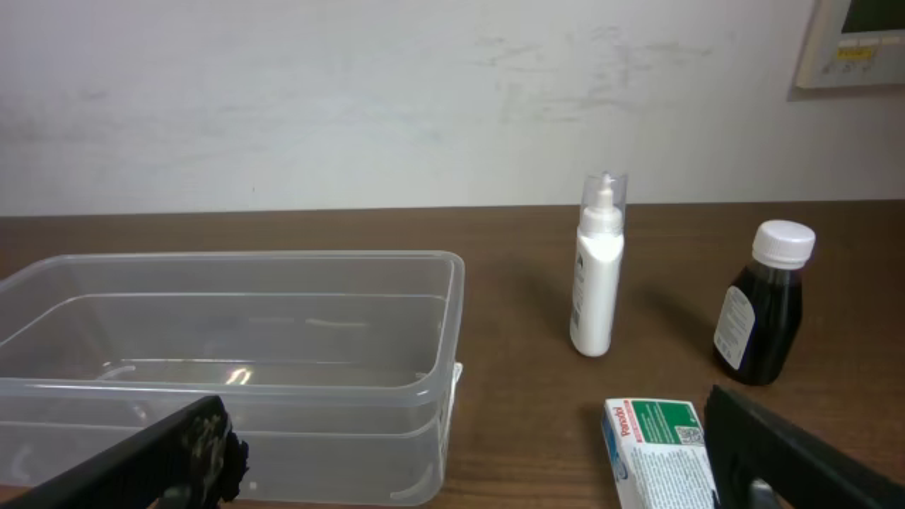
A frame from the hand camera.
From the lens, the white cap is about 27.5 cm away.
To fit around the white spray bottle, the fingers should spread 2.9 cm.
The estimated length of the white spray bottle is 13.8 cm.
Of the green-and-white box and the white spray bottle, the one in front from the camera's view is the green-and-white box.
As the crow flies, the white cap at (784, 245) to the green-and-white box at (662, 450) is 14.5 cm.
